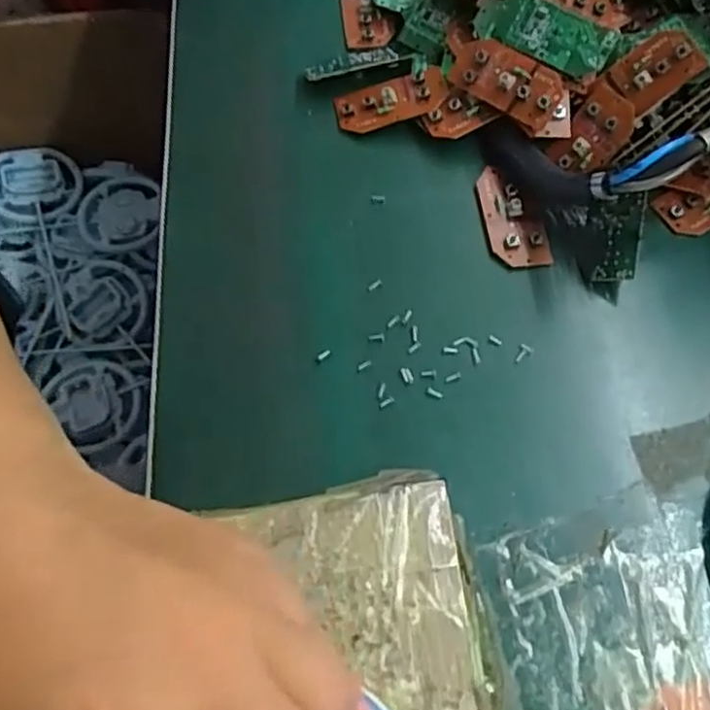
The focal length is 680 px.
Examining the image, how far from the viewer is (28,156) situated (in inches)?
32.76

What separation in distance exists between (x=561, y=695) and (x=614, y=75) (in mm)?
274

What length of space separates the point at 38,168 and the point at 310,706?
0.791 metres

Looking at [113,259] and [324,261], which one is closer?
[324,261]

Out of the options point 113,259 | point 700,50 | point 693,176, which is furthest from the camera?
point 113,259

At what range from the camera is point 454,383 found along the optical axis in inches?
12.06

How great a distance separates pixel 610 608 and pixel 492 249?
0.163m

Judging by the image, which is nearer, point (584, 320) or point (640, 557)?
point (640, 557)

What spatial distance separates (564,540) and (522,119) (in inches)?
7.75

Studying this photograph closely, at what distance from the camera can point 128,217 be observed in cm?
82.4

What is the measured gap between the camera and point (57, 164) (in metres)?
0.834

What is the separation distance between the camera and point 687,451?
0.290m

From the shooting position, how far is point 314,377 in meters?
0.314

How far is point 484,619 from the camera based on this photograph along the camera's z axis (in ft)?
0.853

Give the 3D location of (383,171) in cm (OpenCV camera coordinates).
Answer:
(1.5, -9.5, 34.5)

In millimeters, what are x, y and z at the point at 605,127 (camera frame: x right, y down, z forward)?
(125, -114, 317)

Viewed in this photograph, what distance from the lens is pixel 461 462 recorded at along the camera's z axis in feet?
0.961

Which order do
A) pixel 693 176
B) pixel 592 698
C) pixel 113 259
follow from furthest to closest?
pixel 113 259, pixel 693 176, pixel 592 698

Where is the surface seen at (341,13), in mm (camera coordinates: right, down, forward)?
(-9, -204, 388)

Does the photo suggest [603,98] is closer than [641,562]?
No

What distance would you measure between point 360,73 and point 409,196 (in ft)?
0.258

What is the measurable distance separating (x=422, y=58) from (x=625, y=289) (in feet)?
0.547

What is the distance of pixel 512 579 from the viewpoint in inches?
10.98
